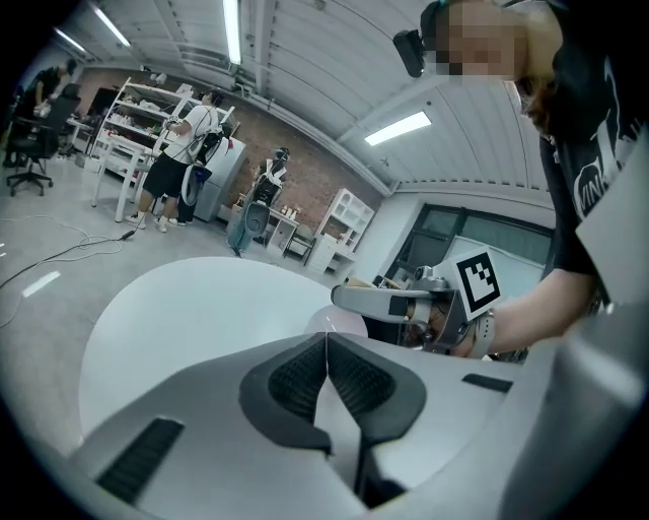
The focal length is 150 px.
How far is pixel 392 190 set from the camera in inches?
137.14

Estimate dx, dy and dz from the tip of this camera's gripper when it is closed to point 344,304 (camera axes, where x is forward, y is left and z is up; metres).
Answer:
(0.035, -0.010, 0.010)

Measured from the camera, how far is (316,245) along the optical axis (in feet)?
10.570

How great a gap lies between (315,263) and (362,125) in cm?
272.5

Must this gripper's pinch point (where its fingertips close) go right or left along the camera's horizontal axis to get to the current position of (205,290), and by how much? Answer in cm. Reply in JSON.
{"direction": "left", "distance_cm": 19.5}

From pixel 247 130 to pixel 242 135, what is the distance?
148mm

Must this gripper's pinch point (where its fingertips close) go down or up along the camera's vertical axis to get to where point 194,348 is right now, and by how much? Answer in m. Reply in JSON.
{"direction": "down", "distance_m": 0.047}

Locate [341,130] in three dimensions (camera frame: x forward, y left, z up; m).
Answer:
(2.612, -0.328, 2.668)

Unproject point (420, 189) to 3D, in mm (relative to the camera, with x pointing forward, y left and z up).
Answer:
(2886, -2085, 1542)

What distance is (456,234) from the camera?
2.382m

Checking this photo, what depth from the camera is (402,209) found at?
3.298 m

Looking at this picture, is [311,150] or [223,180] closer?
[223,180]

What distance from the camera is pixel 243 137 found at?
7.883 feet

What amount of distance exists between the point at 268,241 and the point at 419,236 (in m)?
3.294

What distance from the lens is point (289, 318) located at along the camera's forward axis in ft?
0.928

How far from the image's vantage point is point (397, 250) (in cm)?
328.5

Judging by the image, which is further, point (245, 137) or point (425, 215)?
point (425, 215)

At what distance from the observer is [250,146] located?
2524 mm

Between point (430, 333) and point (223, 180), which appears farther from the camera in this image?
point (223, 180)

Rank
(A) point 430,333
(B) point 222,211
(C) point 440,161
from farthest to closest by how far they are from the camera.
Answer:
(B) point 222,211, (C) point 440,161, (A) point 430,333

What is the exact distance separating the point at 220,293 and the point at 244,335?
0.278ft

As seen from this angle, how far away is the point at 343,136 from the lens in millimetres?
2565

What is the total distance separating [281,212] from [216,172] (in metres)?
1.514

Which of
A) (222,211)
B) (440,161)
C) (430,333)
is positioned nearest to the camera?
(430,333)

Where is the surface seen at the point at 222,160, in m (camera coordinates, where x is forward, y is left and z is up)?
(2.009, 1.706, 1.640)

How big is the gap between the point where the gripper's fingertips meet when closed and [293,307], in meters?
0.227

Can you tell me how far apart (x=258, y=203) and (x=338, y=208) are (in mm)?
1975
